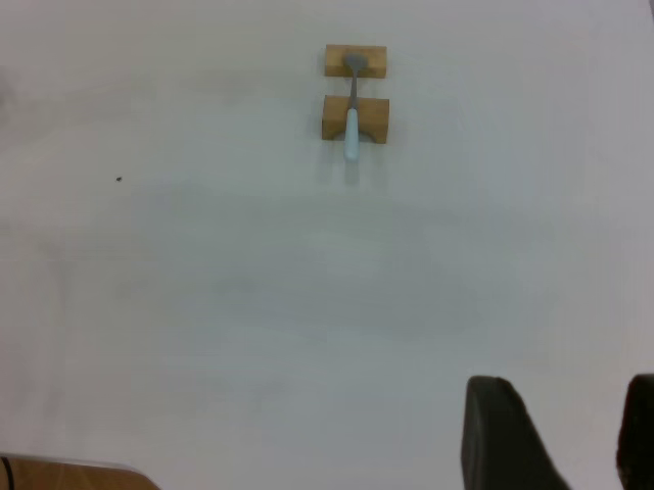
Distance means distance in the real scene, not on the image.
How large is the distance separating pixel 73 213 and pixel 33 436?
0.189 meters

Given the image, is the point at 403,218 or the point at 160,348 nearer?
the point at 160,348

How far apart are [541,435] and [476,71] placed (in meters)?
0.361

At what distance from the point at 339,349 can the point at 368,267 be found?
0.250 feet

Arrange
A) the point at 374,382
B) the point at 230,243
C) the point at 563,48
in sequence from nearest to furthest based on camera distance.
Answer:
the point at 374,382
the point at 230,243
the point at 563,48

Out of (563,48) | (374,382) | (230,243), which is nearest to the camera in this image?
(374,382)

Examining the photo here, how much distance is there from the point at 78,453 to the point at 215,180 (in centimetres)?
25.0

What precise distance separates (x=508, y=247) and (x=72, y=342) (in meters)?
0.361

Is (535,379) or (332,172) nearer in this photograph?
(535,379)

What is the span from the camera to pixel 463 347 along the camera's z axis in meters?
0.483

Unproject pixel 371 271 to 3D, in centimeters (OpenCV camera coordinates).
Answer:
(4.1, 1.7, 51.6)

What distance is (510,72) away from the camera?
2.068ft

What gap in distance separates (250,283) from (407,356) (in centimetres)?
13.9

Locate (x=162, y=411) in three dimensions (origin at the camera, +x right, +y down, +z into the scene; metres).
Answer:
(-0.116, 0.118, 0.456)

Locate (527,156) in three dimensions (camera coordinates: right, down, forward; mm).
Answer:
(190, -87, 578)

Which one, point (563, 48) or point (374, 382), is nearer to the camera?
point (374, 382)

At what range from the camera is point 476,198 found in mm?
554

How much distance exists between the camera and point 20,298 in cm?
49.9

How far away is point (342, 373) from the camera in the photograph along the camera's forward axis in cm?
47.2

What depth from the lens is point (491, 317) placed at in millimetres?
496

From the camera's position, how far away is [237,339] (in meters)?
0.484

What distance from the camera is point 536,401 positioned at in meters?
0.463

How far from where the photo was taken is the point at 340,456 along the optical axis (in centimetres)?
44.2
